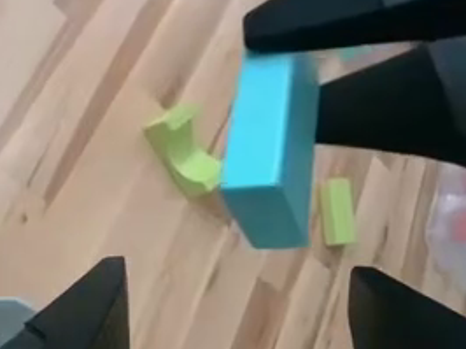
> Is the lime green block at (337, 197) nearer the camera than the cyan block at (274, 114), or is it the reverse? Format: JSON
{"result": "cyan block"}
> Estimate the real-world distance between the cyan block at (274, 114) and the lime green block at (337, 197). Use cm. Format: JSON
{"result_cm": 40.4}
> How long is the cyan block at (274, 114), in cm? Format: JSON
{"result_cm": 4.9}
